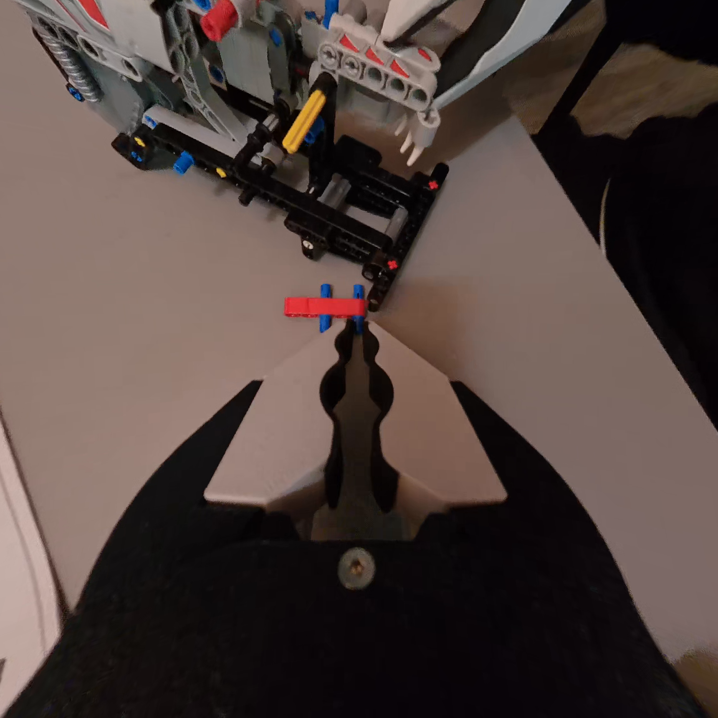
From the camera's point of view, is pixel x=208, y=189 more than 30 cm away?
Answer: No.
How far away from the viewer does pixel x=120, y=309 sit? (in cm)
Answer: About 15.1 cm.
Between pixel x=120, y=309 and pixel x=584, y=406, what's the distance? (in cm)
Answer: About 23.0 cm.
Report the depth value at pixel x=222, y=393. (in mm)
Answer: About 144 mm.
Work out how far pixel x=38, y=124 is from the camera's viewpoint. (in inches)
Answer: About 6.7 in.
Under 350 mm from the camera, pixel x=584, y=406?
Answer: Yes.
